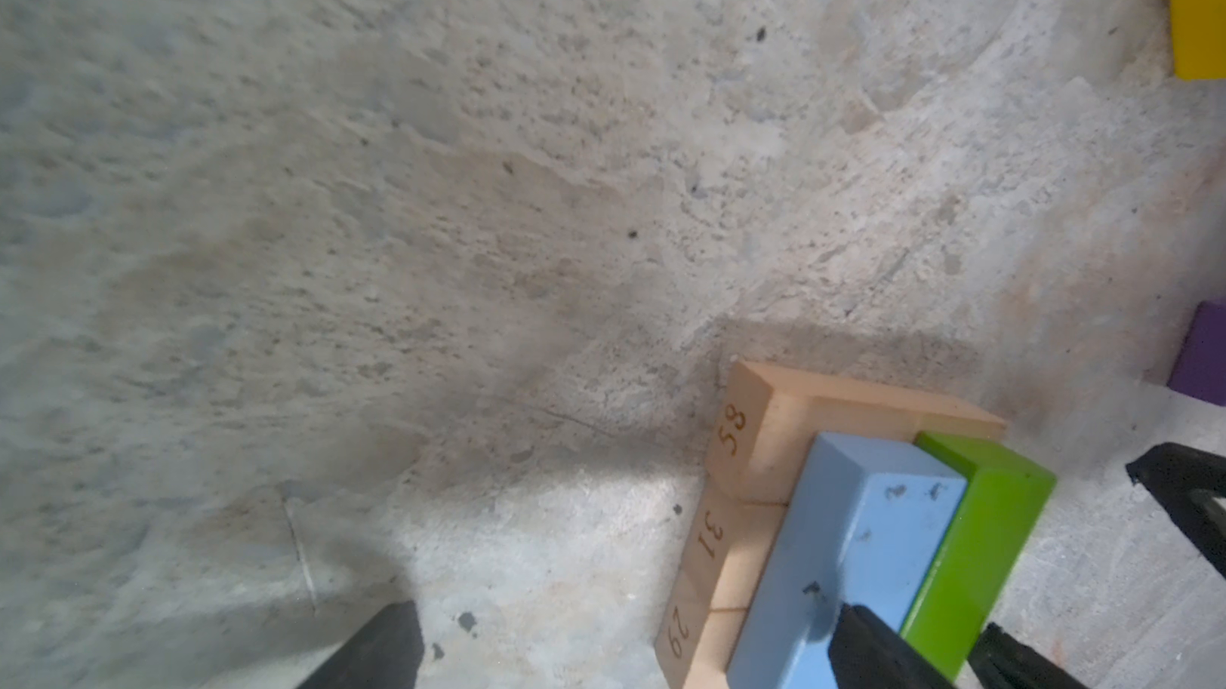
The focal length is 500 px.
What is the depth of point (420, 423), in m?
0.090
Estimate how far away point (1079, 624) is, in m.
0.214
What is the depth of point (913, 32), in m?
0.099
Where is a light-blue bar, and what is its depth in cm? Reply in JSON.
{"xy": [847, 562], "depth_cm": 9.6}
